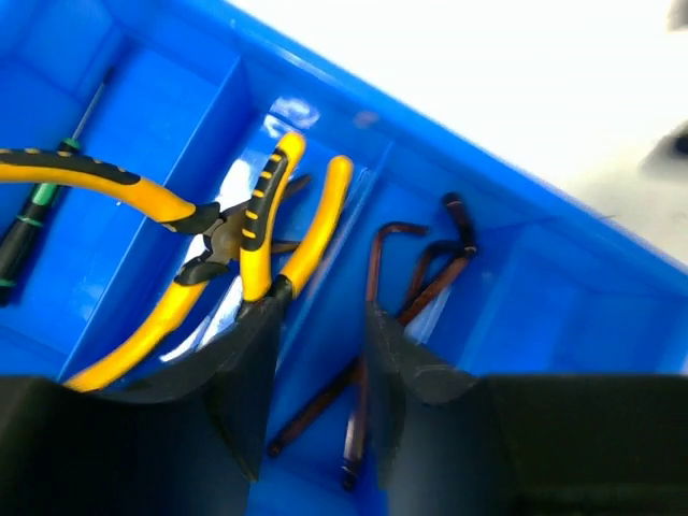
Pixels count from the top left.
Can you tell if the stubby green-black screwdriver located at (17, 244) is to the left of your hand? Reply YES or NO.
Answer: YES
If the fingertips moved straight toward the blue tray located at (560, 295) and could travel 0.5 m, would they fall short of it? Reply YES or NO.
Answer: NO
